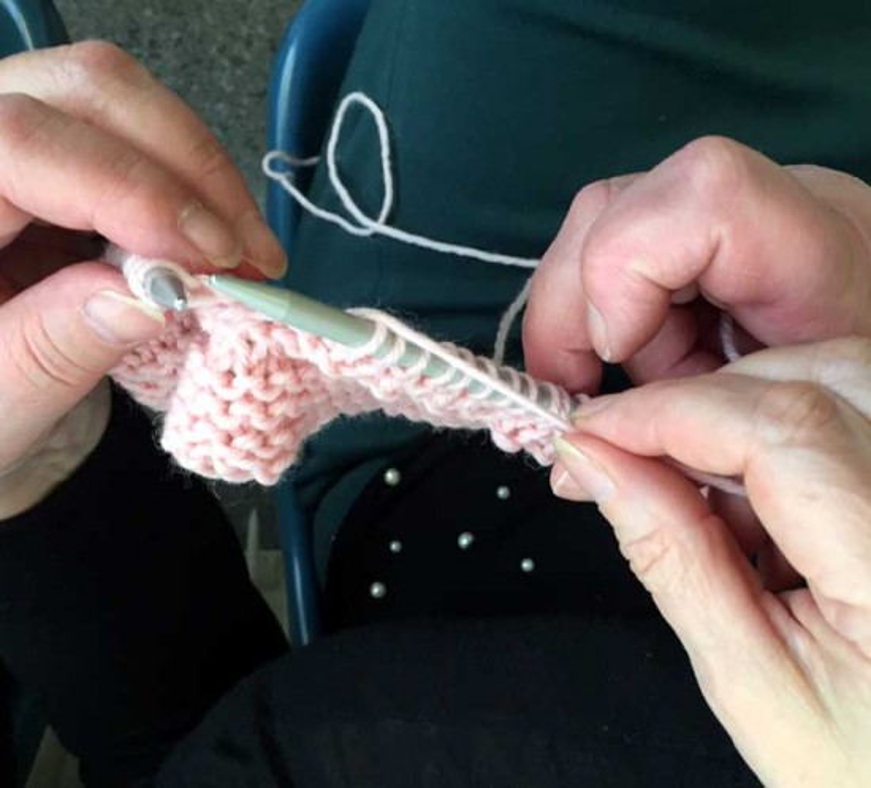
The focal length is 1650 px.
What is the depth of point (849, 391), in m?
0.324
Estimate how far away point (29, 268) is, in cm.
38.8
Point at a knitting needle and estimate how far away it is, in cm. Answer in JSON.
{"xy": [366, 331], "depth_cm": 34.1}
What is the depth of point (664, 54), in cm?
47.2
